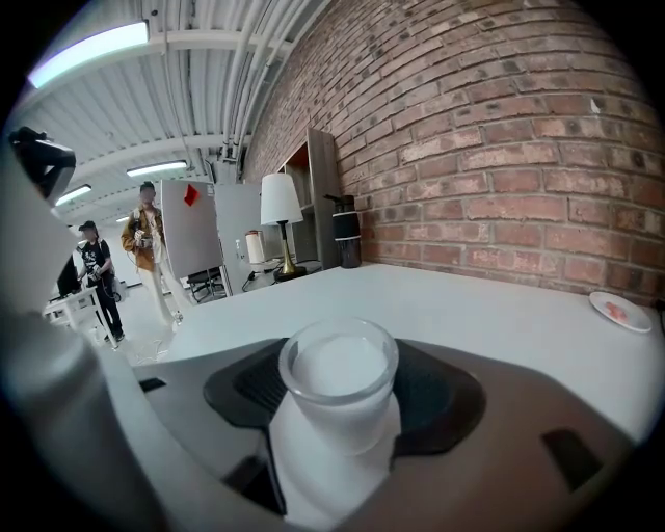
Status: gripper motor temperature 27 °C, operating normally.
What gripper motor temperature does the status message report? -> 27 °C
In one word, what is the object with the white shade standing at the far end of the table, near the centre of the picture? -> Lamp
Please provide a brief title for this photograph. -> Wrist-Camera View of an Indoor Workspace
Between the point at 235,165 and the point at 307,190, which is further from where the shot was taken? Reply in plain English. -> Looking at the point at 307,190 and the point at 235,165, the one further back is the point at 235,165.
Tell me the distance from the viewpoint to the black container at 345,234. Use inches. Reply in plain English. -> The black container at 345,234 has a depth from the camera of 19.8 inches.
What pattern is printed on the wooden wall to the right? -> The wall is brick, not wooden.
